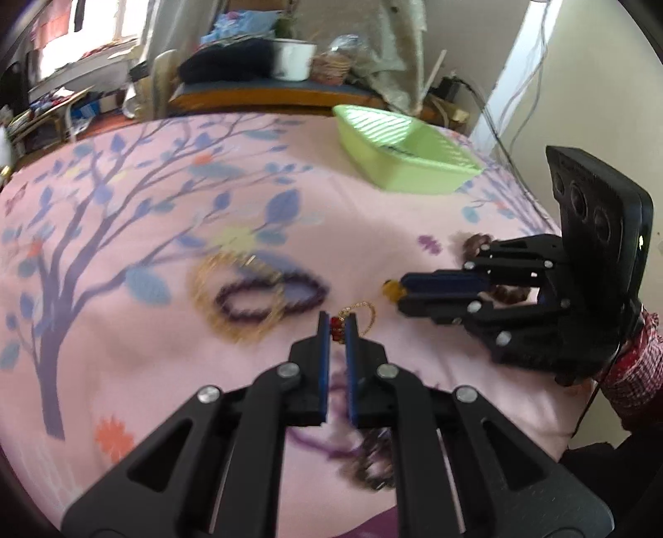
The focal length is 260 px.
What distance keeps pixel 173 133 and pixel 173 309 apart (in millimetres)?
280

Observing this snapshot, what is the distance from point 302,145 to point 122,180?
0.23m

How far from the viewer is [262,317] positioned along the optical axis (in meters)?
0.15

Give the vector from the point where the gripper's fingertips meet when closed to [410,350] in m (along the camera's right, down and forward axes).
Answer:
(0.051, 0.026, 0.030)

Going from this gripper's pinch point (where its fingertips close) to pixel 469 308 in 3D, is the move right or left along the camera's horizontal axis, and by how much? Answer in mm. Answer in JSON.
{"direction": "right", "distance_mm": 76}

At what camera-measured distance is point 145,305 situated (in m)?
0.13

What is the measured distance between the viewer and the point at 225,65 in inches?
12.76

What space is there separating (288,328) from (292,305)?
0.054 feet

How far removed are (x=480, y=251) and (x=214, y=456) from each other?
19.2cm

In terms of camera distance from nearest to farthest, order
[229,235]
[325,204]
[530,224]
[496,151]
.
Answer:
[229,235]
[325,204]
[530,224]
[496,151]

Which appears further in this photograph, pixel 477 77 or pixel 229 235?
pixel 477 77

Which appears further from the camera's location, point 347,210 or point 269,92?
point 269,92

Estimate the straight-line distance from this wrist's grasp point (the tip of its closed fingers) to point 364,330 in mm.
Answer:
39

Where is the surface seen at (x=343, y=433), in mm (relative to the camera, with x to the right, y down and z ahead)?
(4, 95, 118)

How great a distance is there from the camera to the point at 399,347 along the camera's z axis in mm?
160

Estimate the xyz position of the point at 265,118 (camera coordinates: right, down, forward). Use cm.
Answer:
(-11.1, -22.6, 34.9)

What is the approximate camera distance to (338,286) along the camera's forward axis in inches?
7.11

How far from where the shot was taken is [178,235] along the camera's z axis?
172 mm

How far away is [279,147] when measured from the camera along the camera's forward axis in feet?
0.96

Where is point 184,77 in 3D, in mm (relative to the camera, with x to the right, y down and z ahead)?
(-278, -338, 314)

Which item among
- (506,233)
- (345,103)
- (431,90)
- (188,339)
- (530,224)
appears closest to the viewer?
(188,339)

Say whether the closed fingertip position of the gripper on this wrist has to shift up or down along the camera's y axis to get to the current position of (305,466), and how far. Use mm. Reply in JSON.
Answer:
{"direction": "down", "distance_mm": 73}

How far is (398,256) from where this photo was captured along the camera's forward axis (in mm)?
213

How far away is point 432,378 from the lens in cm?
15.0

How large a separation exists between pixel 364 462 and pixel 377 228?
188 mm

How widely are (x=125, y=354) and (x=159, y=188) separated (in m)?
0.16

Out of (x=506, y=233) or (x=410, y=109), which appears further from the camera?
(x=410, y=109)
